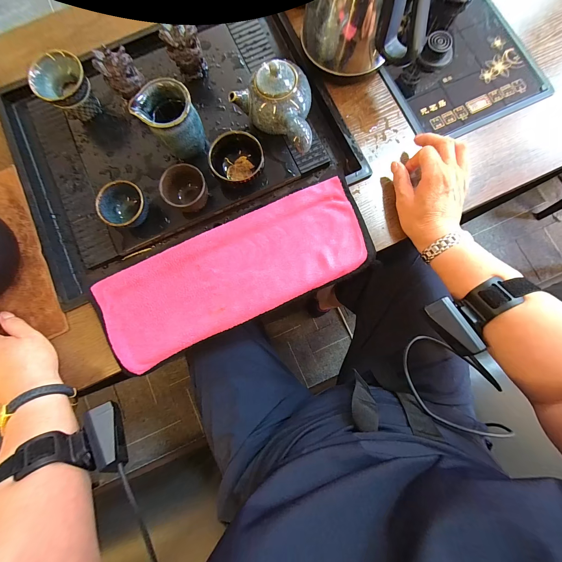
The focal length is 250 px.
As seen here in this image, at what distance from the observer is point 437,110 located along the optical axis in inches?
14.84

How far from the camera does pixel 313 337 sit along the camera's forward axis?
0.86 metres

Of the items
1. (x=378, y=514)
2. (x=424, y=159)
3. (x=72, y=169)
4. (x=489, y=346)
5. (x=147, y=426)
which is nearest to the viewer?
(x=378, y=514)

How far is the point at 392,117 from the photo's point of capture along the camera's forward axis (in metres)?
0.38

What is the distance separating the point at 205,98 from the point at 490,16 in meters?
0.47

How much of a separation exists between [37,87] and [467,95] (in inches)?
24.84

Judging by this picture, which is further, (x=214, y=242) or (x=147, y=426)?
(x=147, y=426)

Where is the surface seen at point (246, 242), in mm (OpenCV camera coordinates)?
(-48, -54, 350)

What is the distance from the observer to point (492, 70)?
0.38 m

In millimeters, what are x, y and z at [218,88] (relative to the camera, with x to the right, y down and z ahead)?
(-101, -310, 402)

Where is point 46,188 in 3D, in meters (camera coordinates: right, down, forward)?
(-0.376, -0.149, 0.399)

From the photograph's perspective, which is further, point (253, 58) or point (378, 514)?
point (253, 58)

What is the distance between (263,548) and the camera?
0.528 ft

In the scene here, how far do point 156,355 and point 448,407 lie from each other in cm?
42.4

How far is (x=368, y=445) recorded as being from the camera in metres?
0.23

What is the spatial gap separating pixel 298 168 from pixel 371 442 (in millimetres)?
359

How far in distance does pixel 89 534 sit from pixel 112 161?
45.0 centimetres

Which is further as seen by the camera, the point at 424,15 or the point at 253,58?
the point at 253,58

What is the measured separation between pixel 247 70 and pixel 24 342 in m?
0.50

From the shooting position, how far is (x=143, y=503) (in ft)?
1.46

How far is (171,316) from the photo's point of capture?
0.34 m

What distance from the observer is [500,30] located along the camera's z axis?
1.275ft

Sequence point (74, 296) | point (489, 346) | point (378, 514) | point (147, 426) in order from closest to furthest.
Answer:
point (378, 514)
point (489, 346)
point (74, 296)
point (147, 426)
